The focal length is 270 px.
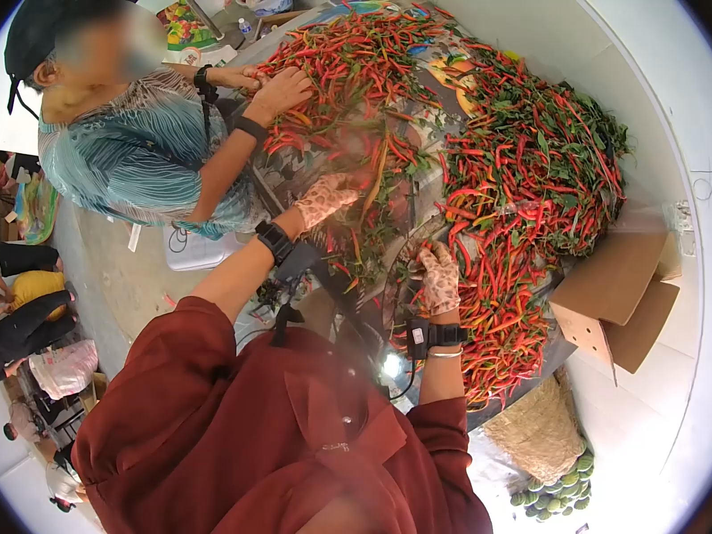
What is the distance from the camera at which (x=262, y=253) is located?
0.394 metres

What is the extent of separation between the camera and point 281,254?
403mm

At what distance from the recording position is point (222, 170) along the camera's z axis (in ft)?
1.276

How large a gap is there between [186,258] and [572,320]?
45.17 inches

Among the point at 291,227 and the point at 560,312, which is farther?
the point at 560,312

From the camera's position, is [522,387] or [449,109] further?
[522,387]

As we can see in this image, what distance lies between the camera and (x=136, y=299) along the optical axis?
1310 mm

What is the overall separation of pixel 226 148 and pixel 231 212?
236 mm

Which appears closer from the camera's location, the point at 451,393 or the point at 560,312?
the point at 451,393

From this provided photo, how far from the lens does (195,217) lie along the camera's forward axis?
39.7 centimetres

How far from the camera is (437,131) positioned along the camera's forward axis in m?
0.522

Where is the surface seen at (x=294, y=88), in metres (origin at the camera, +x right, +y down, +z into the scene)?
(-0.115, -0.340, 0.432)

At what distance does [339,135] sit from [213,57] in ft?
3.103

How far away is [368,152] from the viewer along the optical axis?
53.1 centimetres

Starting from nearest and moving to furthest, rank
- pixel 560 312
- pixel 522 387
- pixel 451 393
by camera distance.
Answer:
pixel 451 393, pixel 560 312, pixel 522 387

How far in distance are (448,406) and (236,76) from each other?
72.7 cm

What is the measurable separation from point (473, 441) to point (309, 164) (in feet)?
5.479

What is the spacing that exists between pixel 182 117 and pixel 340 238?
39.8cm

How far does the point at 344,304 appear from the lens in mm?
580

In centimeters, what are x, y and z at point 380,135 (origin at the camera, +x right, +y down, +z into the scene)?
(5.3, -27.7, 52.9)

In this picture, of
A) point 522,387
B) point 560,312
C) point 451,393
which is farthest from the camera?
point 522,387

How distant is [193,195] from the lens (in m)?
0.376

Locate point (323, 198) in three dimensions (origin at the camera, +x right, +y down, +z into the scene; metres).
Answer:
(-0.052, -0.110, 0.428)
